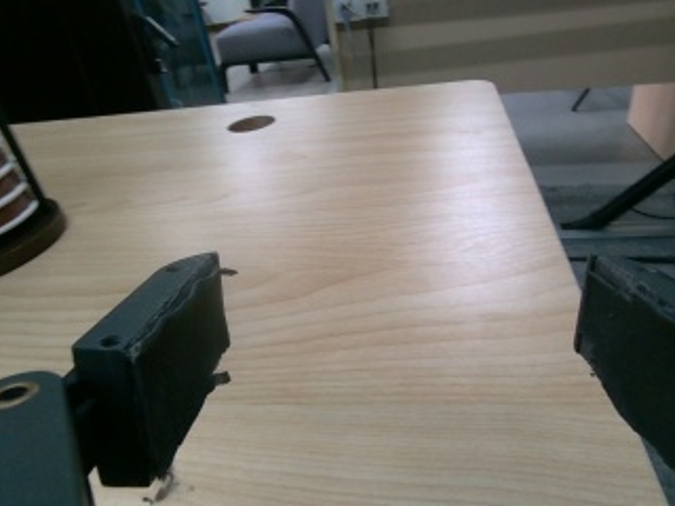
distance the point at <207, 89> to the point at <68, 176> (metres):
1.780
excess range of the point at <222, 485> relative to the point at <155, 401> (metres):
0.082
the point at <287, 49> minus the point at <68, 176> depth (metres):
2.781
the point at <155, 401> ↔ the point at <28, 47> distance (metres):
1.633
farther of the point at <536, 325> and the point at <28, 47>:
point at <28, 47>
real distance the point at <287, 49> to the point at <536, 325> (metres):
3.375
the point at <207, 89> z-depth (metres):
2.050
